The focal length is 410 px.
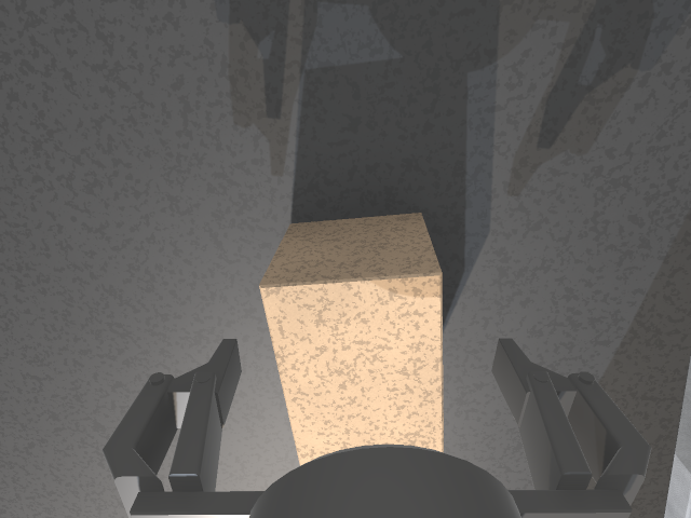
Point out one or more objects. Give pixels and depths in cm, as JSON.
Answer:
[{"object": "box", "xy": [357, 332], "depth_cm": 14.8}]

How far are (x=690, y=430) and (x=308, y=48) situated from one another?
1.21 metres

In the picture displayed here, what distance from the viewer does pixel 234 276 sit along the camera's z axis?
0.21 m

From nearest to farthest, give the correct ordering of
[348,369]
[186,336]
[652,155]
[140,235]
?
[348,369], [652,155], [140,235], [186,336]

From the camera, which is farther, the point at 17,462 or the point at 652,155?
the point at 17,462

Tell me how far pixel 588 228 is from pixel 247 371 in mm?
197

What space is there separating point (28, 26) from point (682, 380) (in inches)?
14.28

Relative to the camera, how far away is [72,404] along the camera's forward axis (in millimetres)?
261

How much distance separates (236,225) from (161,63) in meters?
0.08

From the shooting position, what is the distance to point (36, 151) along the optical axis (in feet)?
0.63

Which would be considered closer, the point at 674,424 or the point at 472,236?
the point at 472,236

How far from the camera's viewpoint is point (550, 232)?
194 mm

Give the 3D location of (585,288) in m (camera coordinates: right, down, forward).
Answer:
(0.121, 0.015, 0.206)

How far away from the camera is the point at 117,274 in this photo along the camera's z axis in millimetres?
218

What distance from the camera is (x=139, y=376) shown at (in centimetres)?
24.8

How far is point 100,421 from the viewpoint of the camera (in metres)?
0.27

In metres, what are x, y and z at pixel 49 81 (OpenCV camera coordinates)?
(-0.129, -0.077, 0.177)

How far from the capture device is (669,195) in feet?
0.60
